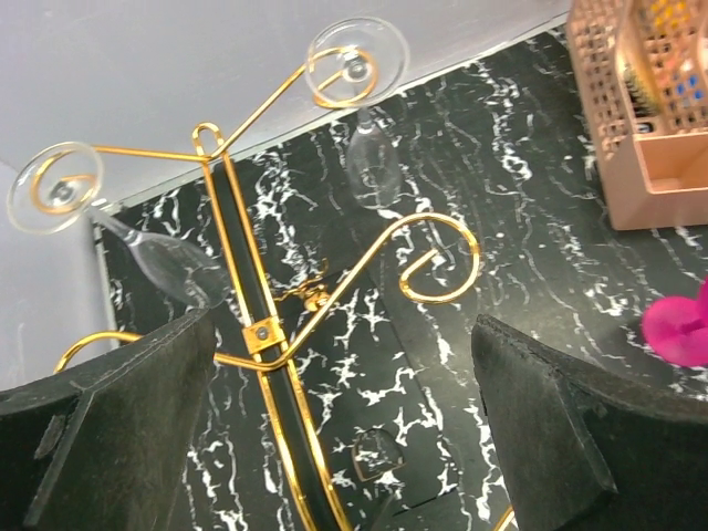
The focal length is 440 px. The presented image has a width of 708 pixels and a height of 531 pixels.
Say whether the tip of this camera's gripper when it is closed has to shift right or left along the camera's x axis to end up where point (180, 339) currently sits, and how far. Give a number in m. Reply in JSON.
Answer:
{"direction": "left", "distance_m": 0.044}

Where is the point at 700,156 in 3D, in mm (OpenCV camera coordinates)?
(381, -120, 459)

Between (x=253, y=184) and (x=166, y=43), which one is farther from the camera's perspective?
(x=253, y=184)

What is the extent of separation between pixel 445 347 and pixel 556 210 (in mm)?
215

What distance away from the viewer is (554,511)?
89 millimetres

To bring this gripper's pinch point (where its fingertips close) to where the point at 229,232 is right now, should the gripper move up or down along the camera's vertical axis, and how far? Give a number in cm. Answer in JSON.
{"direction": "up", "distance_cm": 4.1}

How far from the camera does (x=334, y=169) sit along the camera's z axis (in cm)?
59.3

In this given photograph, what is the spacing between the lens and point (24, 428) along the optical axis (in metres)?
0.062

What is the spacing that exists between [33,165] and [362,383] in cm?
35.3

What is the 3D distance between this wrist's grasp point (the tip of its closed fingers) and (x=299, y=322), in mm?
366

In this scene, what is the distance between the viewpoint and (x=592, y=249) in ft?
1.627

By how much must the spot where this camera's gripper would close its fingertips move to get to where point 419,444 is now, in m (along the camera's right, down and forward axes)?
(0.078, 0.161, 0.294)

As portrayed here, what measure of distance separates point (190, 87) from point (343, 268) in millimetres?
295

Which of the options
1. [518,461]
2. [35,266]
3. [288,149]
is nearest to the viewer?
[518,461]

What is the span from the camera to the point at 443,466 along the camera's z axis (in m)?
0.433

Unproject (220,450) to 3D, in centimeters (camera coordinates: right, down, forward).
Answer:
(-14.3, 20.9, 49.3)

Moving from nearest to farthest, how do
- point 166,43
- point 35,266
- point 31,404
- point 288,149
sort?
point 31,404
point 166,43
point 35,266
point 288,149

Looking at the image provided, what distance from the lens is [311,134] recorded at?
0.620 meters

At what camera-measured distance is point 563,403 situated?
85 mm

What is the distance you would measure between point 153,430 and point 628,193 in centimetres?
51.1

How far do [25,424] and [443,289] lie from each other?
47.7 cm

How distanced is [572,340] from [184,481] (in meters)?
0.461

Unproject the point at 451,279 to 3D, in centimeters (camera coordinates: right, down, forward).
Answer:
(12.5, 1.3, 51.3)

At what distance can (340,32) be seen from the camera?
0.298 m

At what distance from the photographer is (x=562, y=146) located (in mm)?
545

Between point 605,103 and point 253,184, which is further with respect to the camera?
point 253,184

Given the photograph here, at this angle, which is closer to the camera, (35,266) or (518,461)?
(518,461)
